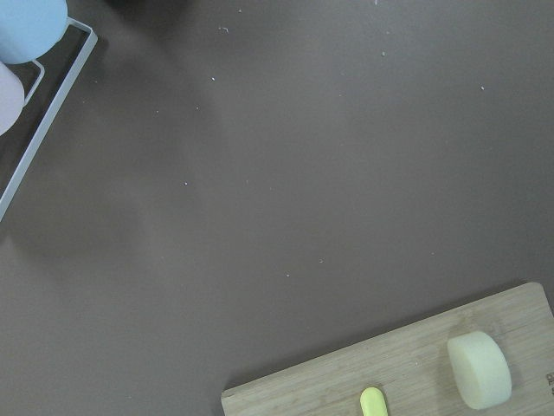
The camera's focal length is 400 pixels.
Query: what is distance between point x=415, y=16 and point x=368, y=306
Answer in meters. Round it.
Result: My estimate is 0.31 m.
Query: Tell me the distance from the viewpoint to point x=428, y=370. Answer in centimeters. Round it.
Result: Close to 37 cm.
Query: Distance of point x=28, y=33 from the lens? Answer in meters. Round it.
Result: Its depth is about 0.30 m.
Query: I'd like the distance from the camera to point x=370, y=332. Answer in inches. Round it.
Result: Point x=370, y=332 sits about 15 in away.
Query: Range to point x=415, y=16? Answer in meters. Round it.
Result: Depth: 0.43 m.
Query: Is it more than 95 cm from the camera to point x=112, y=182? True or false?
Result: false
